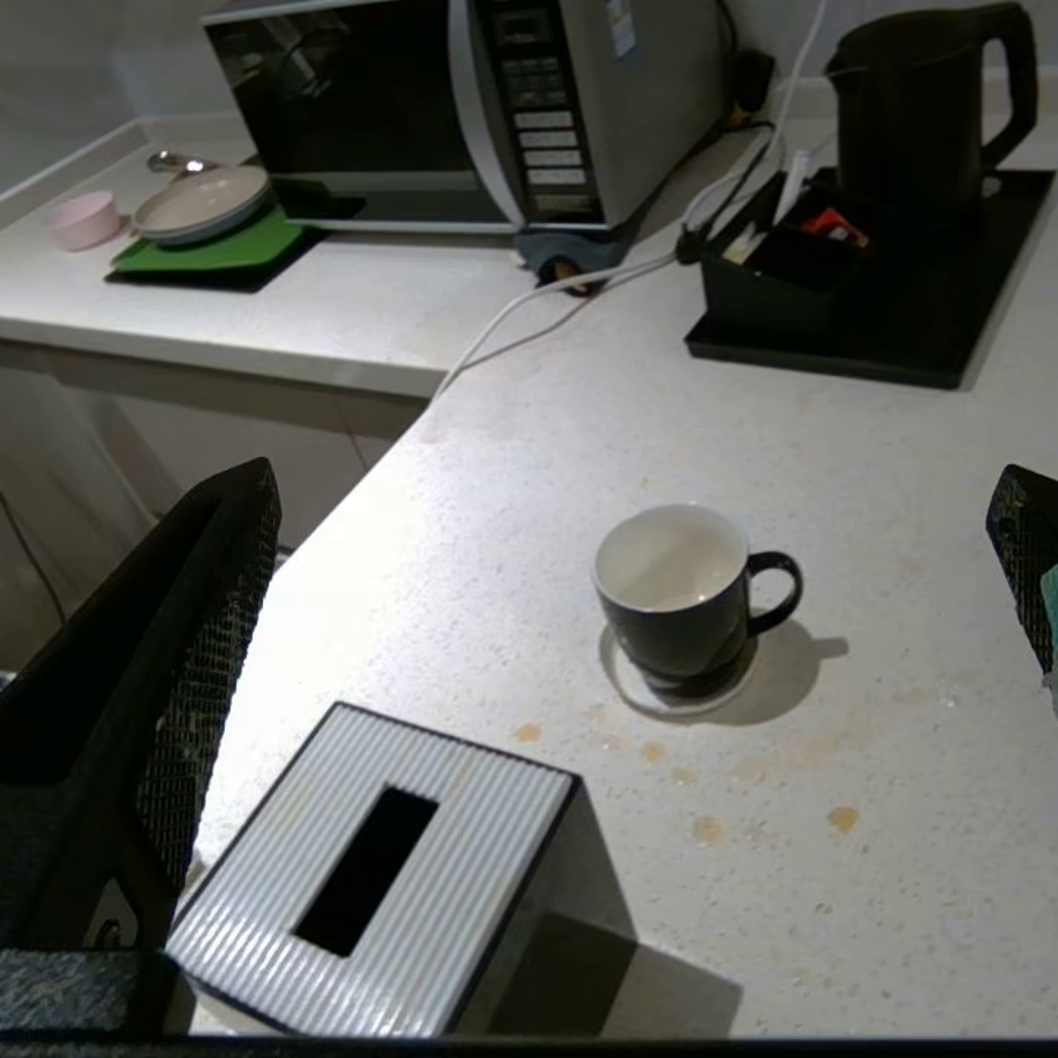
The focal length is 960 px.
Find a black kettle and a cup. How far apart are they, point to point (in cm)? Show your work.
Black kettle: at (919, 159), depth ≈ 82.0 cm
Cup: at (678, 570), depth ≈ 56.2 cm
Difference in the image plane ≈ 42.4 cm
Depth difference = 82.0 − 56.2 = 25.8 cm
Distance = √(difference in the image plane² + depth difference²) = √(42.4² + 25.8²) = 49.6 cm
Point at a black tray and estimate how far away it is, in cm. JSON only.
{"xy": [880, 321], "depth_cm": 81.5}
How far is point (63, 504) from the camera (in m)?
1.764
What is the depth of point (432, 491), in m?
0.801
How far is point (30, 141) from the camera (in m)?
1.642
